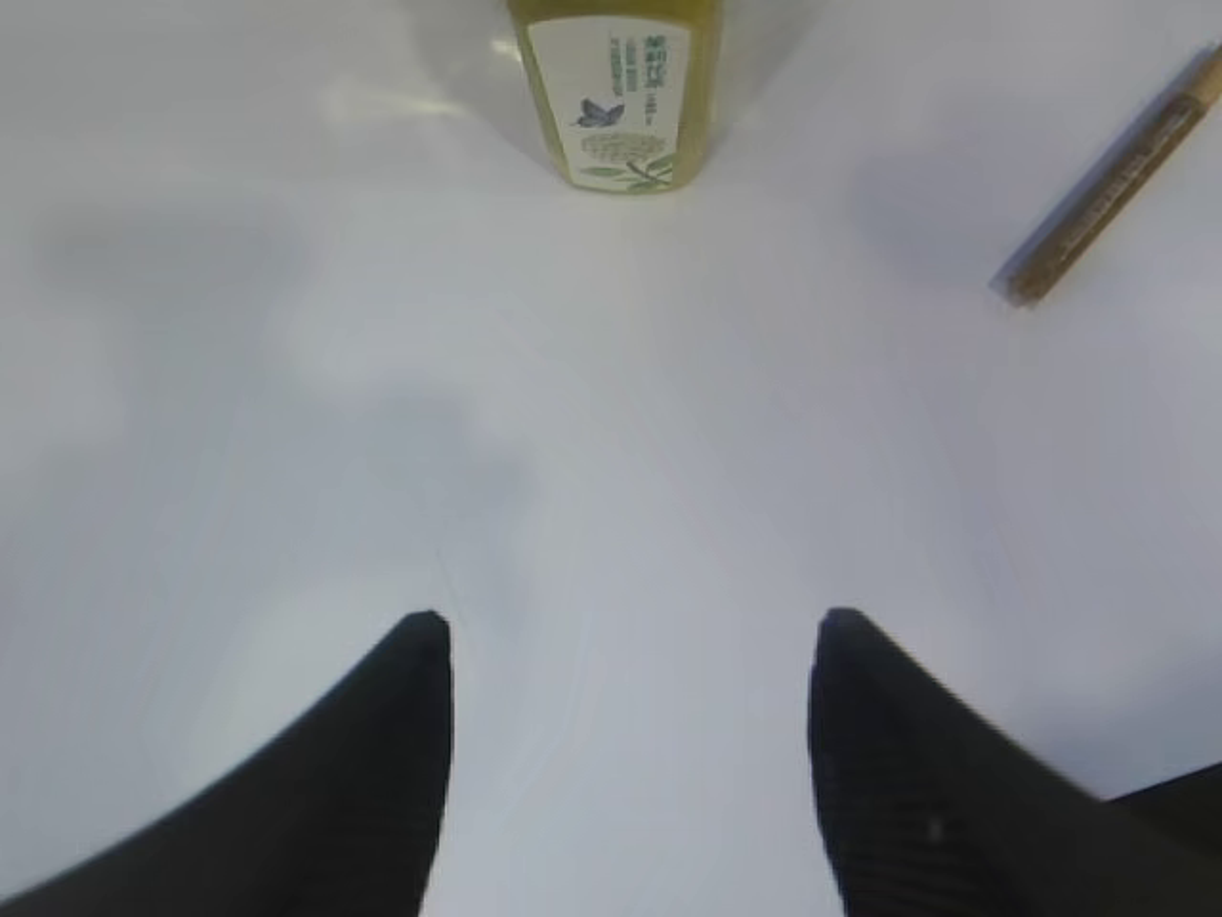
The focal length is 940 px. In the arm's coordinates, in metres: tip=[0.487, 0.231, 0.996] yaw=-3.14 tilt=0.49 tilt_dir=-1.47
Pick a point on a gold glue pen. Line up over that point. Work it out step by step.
Gold glue pen: at (1072, 237)
Going straight down, the gripper lands at: (651, 585)
Error right in the picture ~ 0.153 m
Error up in the picture ~ 0.128 m
Picture right, in the arm's axes = (cos(yaw), sin(yaw)) = (cos(-3.14), sin(-3.14)) = (-1.000, -0.002)
Picture up, in the arm's axes = (-sin(yaw), cos(yaw)) = (0.002, -1.000)
Move = error right * picture right + error up * picture up = 0.153 * (-1.000, -0.002) + 0.128 * (0.002, -1.000) = (-0.153, -0.128) m
Goal = tip + move = (0.487, 0.231) + (-0.153, -0.128) = (0.334, 0.103) m
Distance to move = sqrt((-0.153)**2 + (-0.128)**2) = 0.199 m
Lined up already (within 0.02 m)? 0.199 >= 0.02, so no
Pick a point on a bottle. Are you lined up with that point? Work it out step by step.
Bottle: at (617, 67)
Going straight down, the gripper lands at: (651, 585)
Error right in the picture ~ -0.009 m
Error up in the picture ~ 0.148 m
Picture right, in the arm's axes = (cos(yaw), sin(yaw)) = (cos(-3.14), sin(-3.14)) = (-1.000, -0.002)
Picture up, in the arm's axes = (-sin(yaw), cos(yaw)) = (0.002, -1.000)
Move = error right * picture right + error up * picture up = -0.009 * (-1.000, -0.002) + 0.148 * (0.002, -1.000) = (0.009, -0.148) m
Goal = tip + move = (0.487, 0.231) + (0.009, -0.148) = (0.496, 0.083) m
Distance to move = sqrt(0.009**2 + (-0.148)**2) = 0.148 m
Lined up (within 0.02 m)? 0.148 >= 0.02, so no
